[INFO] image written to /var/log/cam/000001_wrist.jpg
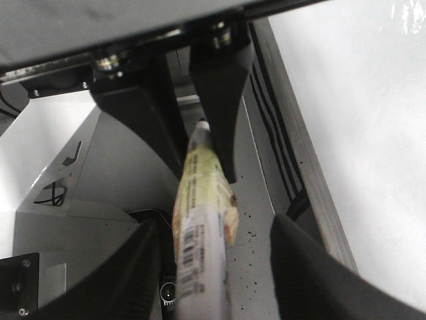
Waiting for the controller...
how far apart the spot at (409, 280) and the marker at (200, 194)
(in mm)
196

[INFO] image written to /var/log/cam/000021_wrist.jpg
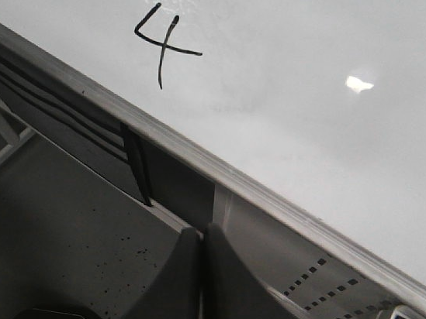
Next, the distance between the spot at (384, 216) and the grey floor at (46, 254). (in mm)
1070

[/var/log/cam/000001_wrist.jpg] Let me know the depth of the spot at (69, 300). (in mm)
67

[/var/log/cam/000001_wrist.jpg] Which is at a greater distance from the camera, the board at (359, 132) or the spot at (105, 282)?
board at (359, 132)

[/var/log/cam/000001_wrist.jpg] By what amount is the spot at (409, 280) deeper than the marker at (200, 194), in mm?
113

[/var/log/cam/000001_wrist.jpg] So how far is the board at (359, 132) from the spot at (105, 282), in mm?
250

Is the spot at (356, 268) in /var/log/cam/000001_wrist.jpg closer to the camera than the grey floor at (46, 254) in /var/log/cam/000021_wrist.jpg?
yes

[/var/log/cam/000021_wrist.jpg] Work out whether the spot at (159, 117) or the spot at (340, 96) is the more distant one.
spot at (159, 117)

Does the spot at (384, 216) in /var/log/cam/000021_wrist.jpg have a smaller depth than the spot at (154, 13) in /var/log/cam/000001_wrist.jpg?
no

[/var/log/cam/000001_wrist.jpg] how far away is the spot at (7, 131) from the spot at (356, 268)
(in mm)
469

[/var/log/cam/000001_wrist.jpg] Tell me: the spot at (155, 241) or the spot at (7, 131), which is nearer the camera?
spot at (155, 241)

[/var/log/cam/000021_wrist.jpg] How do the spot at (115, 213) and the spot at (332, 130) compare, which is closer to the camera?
spot at (332, 130)

